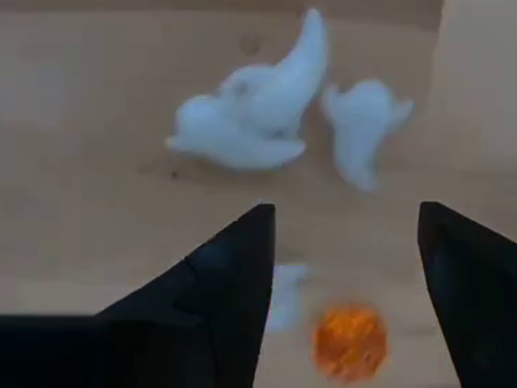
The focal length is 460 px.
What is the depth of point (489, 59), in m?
0.13
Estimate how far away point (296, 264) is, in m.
0.14
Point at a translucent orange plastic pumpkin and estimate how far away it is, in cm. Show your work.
Location: (352, 331)
Edges: (314, 343), (387, 343)
Apparent size = 387 - 314 = 73 px
Physical size ~ 2.3 cm
Distance = focal length * physical size / apparent size = 460 * 2.3 / 73 = 14.5 cm
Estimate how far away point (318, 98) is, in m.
0.12
